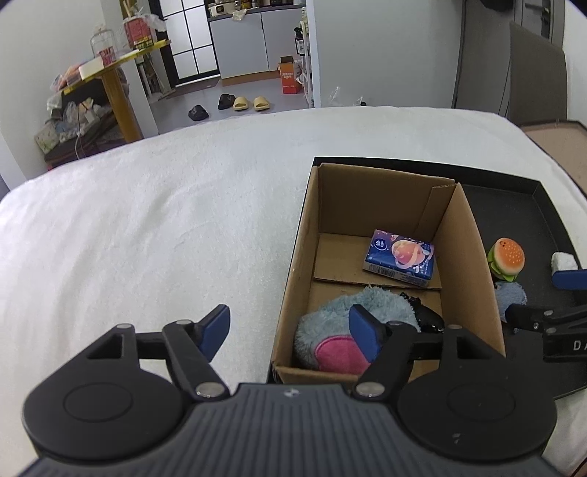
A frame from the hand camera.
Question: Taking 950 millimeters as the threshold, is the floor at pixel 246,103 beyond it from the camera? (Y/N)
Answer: Y

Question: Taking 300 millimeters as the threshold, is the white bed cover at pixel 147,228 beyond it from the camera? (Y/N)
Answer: Y

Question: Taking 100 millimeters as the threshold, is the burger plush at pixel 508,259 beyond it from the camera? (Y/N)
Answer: Y

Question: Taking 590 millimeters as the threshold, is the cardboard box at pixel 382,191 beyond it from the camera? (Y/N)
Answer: N

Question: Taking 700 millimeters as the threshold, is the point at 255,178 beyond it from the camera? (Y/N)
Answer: N

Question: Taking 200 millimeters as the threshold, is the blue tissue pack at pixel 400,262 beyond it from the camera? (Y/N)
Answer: Y

